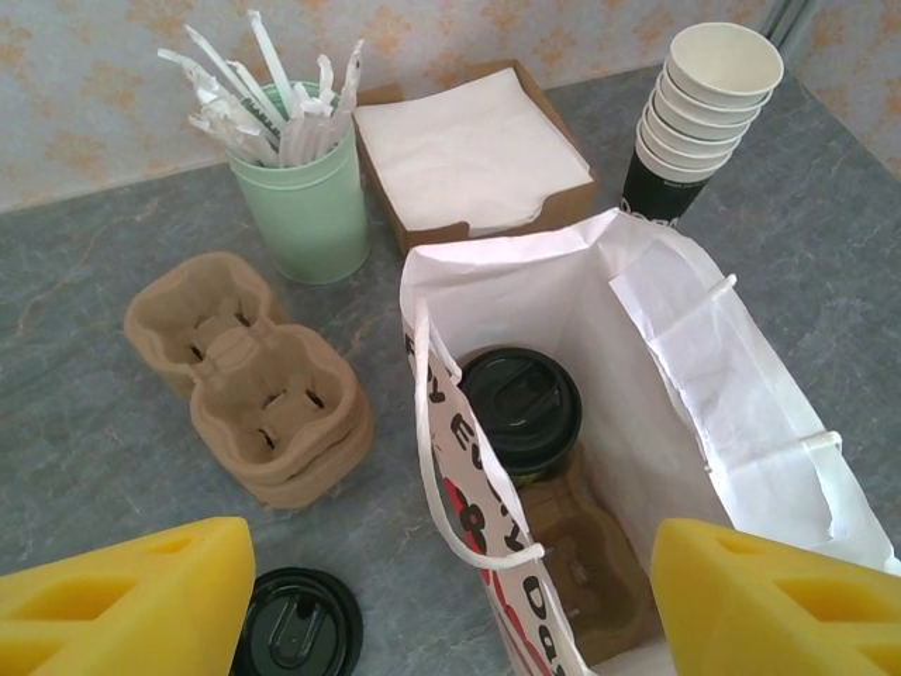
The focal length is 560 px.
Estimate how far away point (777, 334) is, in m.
0.539
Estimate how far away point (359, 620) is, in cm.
39.2
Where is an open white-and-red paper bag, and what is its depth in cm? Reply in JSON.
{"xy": [660, 351], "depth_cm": 28.3}
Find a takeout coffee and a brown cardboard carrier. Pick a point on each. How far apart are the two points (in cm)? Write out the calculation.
Takeout coffee: at (523, 409), depth ≈ 35.8 cm
Brown cardboard carrier: at (607, 562), depth ≈ 40.4 cm
Offset in the image plane ≈ 13.7 cm
Depth offset = 40.4 - 35.8 = 4.6 cm
Distance = √(offset in the image plane² + depth offset²) = √(13.7² + 4.6²) = 14.5 cm
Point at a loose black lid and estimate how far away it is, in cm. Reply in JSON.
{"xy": [296, 627], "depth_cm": 37.6}
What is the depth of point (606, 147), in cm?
66.0
